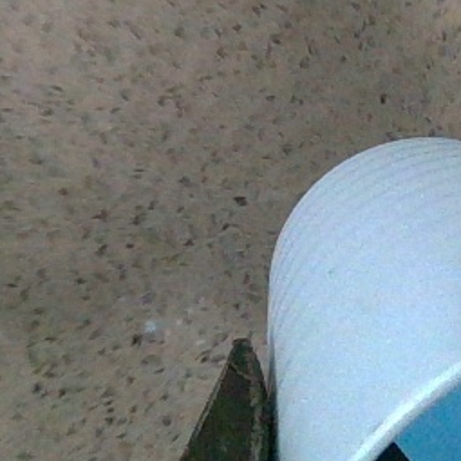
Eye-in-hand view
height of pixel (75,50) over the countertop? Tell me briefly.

It's 0 cm up.

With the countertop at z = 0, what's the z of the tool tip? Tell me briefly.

The drop is 6 cm.

